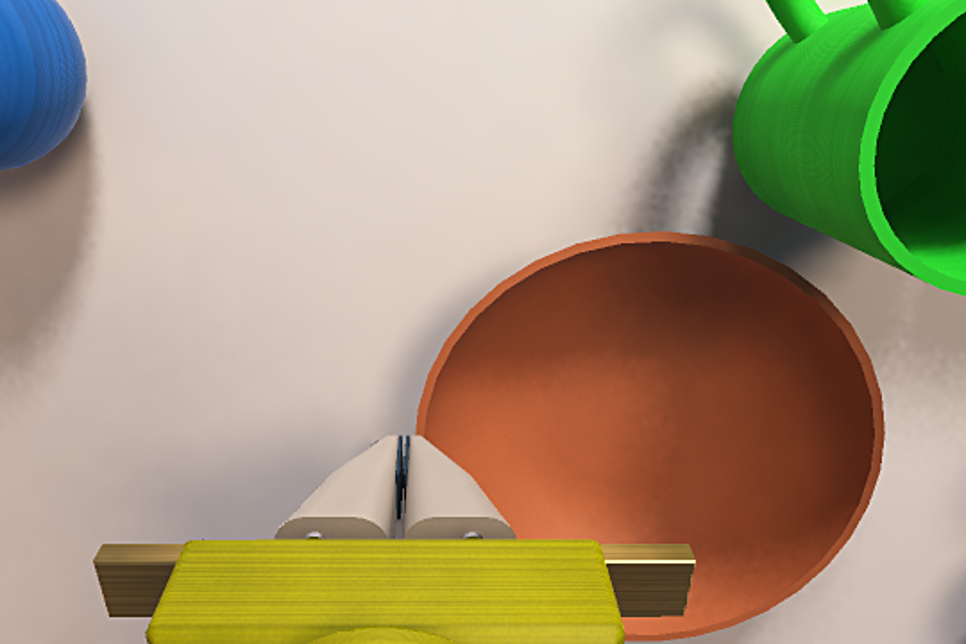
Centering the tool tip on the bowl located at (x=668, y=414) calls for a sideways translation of 94 millimeters right.
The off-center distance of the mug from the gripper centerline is 163 millimeters right.
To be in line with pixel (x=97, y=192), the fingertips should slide 116 millimeters left.
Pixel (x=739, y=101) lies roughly 155 millimeters from the fingertips.
